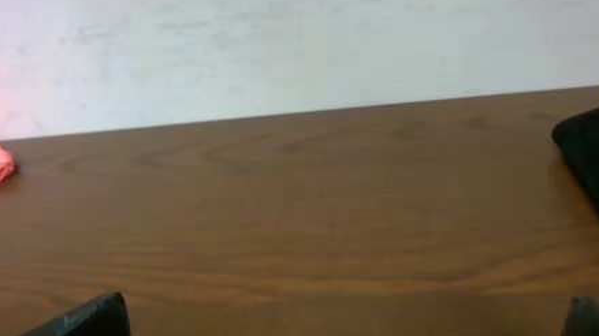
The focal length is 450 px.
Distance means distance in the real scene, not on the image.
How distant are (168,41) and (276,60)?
15.0cm

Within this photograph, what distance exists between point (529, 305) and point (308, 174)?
0.872ft

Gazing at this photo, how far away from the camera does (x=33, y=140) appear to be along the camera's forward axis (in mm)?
740

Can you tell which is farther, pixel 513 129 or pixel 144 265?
pixel 513 129

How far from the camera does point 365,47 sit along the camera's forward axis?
1.898ft

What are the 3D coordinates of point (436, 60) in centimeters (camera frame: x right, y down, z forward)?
(18.2, -14.1, 56.9)

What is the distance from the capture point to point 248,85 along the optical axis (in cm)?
63.6

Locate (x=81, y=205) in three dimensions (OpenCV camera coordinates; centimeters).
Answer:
(-24.4, 4.2, 52.5)

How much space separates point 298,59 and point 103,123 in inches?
12.87

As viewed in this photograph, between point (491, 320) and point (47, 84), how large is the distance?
68.4cm

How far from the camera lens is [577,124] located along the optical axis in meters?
0.40

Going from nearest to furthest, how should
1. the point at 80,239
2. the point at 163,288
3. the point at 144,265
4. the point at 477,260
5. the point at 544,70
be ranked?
1. the point at 477,260
2. the point at 163,288
3. the point at 144,265
4. the point at 80,239
5. the point at 544,70

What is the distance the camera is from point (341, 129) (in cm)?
57.0

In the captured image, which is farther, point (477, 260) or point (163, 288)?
point (163, 288)

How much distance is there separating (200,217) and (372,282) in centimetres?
19.9

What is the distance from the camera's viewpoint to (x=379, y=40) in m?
0.57

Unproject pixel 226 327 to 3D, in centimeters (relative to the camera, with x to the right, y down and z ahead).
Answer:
(-5.2, 11.5, 32.7)

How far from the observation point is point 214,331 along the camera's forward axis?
1.072 feet

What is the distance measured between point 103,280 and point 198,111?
326mm

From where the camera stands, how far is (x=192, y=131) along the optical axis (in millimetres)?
653

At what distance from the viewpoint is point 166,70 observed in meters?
0.65

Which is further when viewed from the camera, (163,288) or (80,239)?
(80,239)

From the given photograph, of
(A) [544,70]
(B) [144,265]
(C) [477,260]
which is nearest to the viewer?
(C) [477,260]
